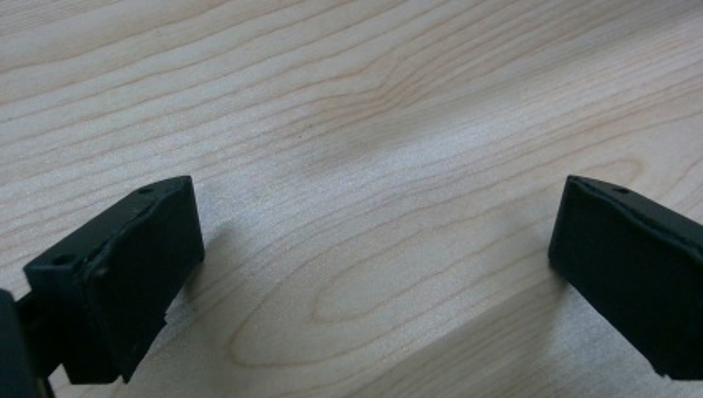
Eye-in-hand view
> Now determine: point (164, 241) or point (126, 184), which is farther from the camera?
Point (126, 184)
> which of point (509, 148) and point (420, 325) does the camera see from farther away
Point (509, 148)
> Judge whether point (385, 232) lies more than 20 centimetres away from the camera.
No
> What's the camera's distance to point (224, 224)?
9.5 centimetres
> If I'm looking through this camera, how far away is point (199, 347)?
8.4 centimetres
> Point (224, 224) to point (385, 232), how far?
4.3 centimetres
